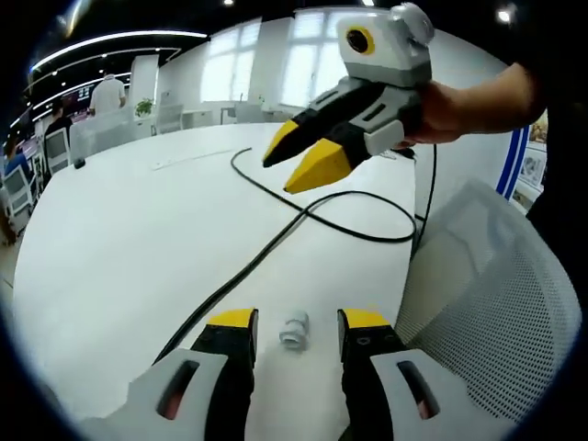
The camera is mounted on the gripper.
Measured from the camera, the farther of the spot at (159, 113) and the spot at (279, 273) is the spot at (159, 113).
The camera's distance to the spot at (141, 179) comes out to 35.3 cm.
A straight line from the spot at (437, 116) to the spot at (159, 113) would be 369.4 cm long.
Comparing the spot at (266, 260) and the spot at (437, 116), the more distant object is the spot at (266, 260).
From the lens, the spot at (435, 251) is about 27.9 cm away.
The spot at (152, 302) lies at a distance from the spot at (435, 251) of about 41.6 cm.
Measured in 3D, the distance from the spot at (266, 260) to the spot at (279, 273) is 2.4 cm.
